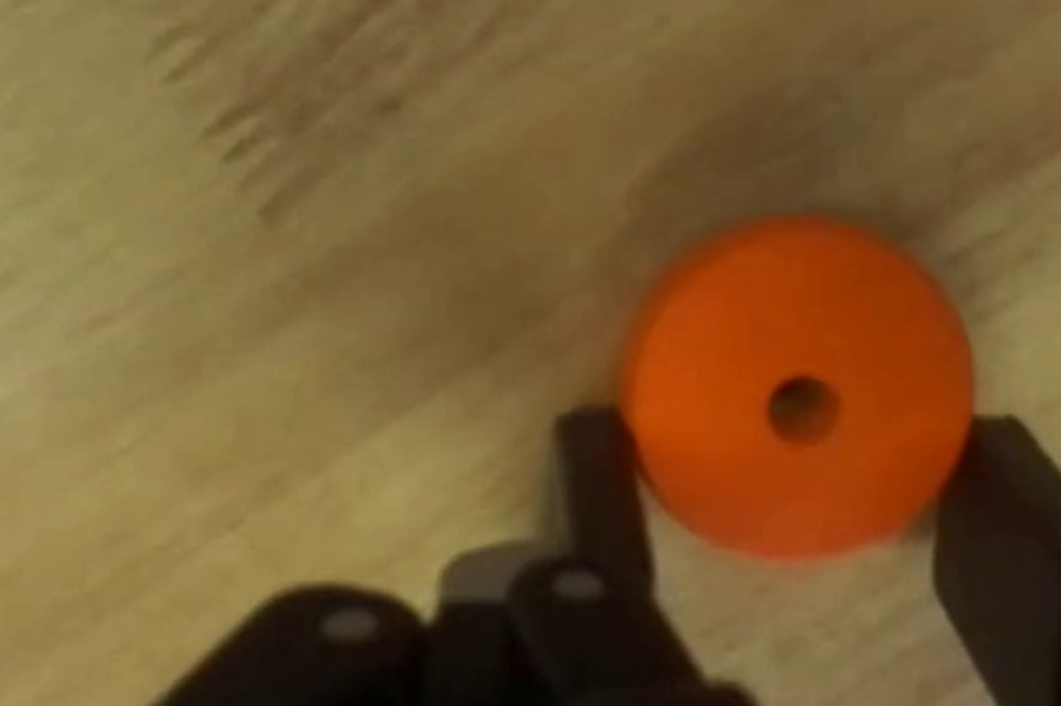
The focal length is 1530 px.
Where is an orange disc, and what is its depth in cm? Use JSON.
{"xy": [796, 364], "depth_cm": 15.4}
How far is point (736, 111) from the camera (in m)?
0.163
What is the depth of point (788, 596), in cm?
17.6
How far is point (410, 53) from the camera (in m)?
0.158
